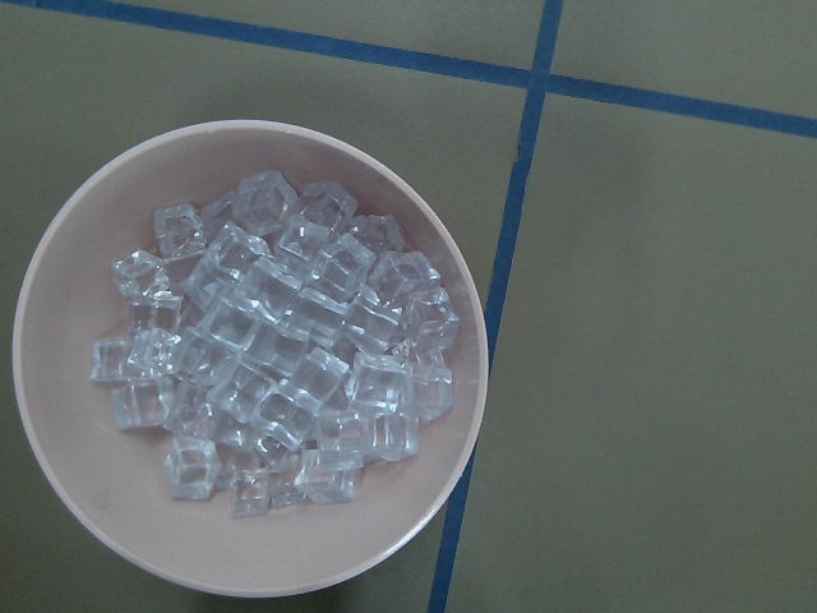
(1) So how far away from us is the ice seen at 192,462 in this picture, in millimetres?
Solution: 298 millimetres
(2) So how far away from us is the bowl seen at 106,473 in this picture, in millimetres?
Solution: 277 millimetres
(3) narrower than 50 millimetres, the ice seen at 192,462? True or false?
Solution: True
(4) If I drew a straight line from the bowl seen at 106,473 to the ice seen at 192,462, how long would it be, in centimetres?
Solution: 3.9 centimetres
